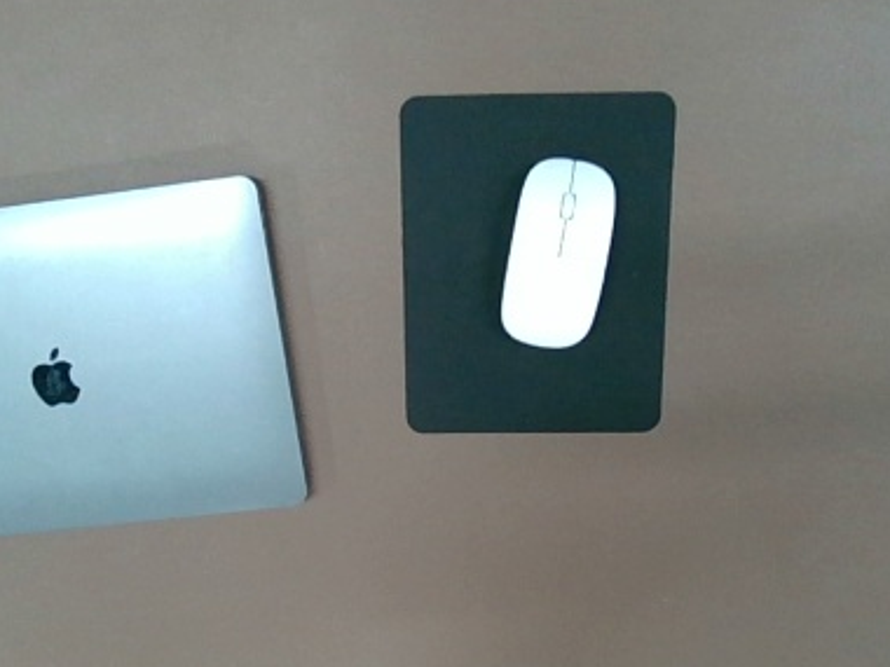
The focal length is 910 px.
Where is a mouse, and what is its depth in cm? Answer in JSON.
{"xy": [563, 218], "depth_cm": 53.3}
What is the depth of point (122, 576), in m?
0.63
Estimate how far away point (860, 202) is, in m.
0.55
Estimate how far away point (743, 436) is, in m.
0.59
